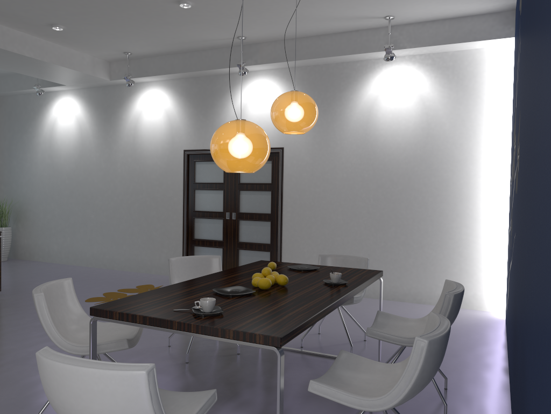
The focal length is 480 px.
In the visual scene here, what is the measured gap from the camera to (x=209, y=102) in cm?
745

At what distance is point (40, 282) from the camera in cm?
711

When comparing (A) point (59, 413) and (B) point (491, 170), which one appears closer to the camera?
(A) point (59, 413)

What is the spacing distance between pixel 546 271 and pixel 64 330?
2.75 m

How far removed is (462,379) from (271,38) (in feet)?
15.9

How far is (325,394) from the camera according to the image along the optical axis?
2.25 meters

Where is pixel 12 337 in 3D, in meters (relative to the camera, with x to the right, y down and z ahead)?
(-2.48, 1.23, 4.50)

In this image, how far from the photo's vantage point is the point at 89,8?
5555 mm

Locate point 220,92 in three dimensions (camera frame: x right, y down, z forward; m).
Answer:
(-0.85, -1.76, 7.36)

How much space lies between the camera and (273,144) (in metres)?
7.01

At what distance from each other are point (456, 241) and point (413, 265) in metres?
0.62

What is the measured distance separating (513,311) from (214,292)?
2.06 meters

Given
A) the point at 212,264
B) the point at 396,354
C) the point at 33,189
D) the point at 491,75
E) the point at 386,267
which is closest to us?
the point at 396,354

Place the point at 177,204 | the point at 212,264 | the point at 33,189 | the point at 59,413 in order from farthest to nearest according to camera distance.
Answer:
the point at 33,189, the point at 177,204, the point at 212,264, the point at 59,413

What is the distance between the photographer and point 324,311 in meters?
2.60

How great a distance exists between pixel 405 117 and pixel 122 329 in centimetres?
449

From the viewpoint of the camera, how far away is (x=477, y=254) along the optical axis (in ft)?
19.3

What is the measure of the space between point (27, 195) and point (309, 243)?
5.88 m

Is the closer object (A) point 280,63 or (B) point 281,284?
(B) point 281,284

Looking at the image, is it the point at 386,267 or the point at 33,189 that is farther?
the point at 33,189

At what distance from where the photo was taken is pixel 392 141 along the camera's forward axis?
6277 millimetres

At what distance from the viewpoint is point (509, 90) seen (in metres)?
5.68

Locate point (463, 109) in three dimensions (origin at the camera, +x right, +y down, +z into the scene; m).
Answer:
(2.33, -1.20, 5.90)
